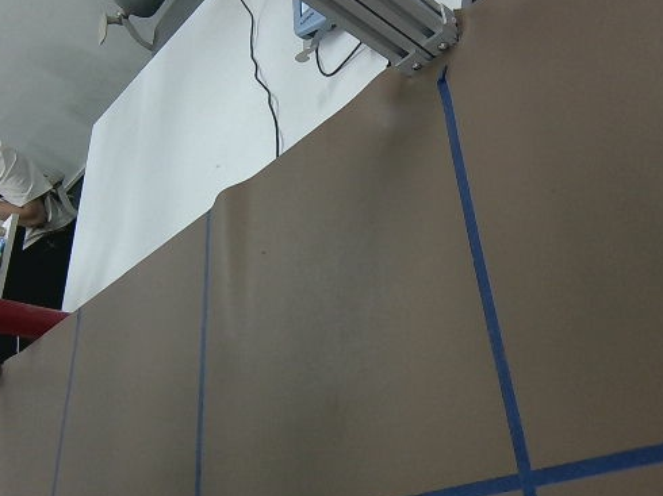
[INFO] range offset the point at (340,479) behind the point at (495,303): 3 in
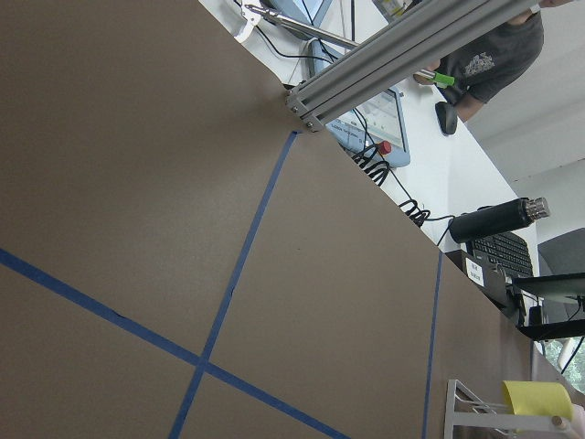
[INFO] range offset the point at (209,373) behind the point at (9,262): 4 in
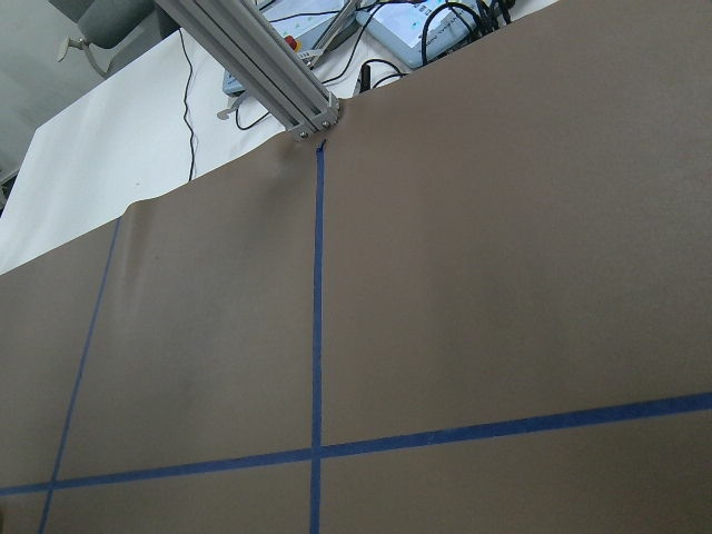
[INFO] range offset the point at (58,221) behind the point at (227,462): 28 in
